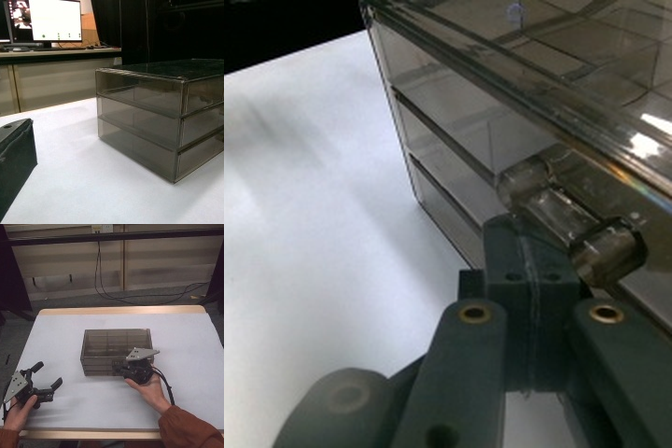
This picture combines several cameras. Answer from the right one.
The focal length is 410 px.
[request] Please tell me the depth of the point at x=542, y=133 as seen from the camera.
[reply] 73 millimeters
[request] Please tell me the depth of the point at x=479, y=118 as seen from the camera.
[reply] 94 millimeters
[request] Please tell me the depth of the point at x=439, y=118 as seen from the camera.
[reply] 124 millimeters
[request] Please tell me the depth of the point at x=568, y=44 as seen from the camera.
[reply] 190 millimeters
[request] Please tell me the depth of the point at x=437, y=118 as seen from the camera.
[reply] 127 millimeters
